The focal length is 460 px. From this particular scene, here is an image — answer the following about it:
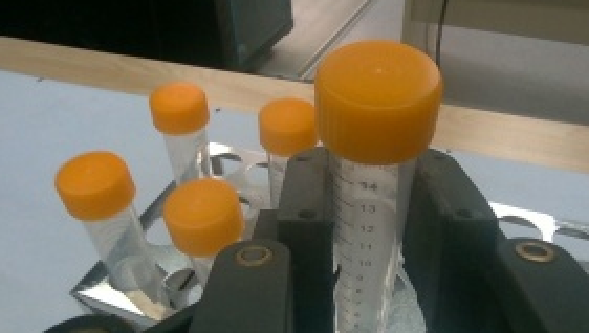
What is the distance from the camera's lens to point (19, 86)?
471mm

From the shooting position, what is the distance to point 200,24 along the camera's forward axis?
5.010 ft

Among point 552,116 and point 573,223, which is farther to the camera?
point 552,116

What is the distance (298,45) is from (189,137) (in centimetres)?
206.4

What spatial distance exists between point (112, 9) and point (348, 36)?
114.7cm

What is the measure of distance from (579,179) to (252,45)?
63.56 inches

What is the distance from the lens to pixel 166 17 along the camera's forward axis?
1491 millimetres

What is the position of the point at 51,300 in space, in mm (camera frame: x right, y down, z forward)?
(-136, 76, 265)

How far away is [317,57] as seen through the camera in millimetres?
2055

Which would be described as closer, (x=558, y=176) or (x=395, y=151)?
(x=395, y=151)

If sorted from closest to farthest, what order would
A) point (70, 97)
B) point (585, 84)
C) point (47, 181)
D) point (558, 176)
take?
1. point (558, 176)
2. point (47, 181)
3. point (70, 97)
4. point (585, 84)

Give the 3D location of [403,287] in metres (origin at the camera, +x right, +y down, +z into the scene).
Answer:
(0.041, 0.045, 0.164)

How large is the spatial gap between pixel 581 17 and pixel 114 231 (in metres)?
1.47

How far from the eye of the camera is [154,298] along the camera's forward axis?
0.17m

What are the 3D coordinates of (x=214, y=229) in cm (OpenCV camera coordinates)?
(-2.1, 1.7, 12.3)

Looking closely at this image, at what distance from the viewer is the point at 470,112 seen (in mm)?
428

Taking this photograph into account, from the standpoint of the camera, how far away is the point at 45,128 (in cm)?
40.8

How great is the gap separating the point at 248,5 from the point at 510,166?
153.6 centimetres

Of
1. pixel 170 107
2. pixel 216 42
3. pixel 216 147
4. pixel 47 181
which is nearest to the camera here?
pixel 170 107

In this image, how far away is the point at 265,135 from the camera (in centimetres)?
16.2

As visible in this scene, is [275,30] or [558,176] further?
[275,30]

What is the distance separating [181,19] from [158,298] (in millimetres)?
1459

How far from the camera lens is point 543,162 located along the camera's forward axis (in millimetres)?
359
